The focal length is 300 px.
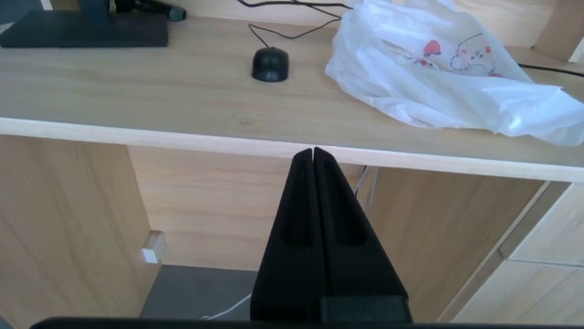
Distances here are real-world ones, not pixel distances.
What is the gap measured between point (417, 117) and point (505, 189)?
0.169 meters

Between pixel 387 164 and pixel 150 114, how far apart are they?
0.239 m

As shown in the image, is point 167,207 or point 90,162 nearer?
point 90,162

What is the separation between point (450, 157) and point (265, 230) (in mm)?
857

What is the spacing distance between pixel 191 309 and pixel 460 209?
100.2cm

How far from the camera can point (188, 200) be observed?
98.7cm

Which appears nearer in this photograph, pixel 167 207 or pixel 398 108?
pixel 398 108

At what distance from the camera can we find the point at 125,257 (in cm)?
92.3

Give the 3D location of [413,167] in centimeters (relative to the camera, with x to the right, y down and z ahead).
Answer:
(11.8, -0.4, 27.6)

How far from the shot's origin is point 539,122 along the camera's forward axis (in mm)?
245

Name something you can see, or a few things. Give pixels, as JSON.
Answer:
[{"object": "shopping bag", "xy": [448, 68]}]

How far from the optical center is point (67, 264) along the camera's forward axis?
26.54 inches

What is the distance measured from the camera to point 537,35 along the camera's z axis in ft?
2.160

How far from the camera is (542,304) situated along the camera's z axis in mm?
428

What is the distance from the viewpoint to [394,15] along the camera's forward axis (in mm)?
494

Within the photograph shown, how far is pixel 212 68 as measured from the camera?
423mm

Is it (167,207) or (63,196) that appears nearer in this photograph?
(63,196)

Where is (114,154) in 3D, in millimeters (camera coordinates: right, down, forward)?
(-462, -47, 801)
